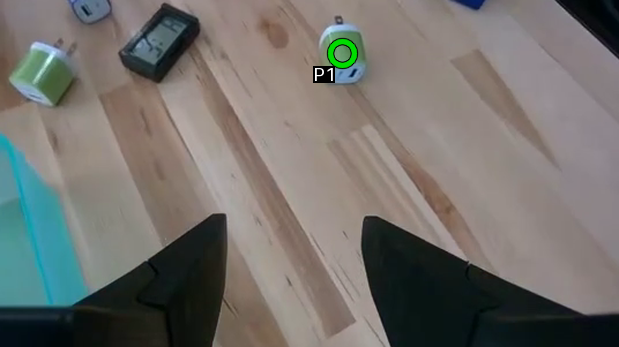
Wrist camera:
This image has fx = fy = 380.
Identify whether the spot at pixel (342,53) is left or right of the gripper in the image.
right
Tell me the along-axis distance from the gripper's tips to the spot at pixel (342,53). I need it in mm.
193 mm
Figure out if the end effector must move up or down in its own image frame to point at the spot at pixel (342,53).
up
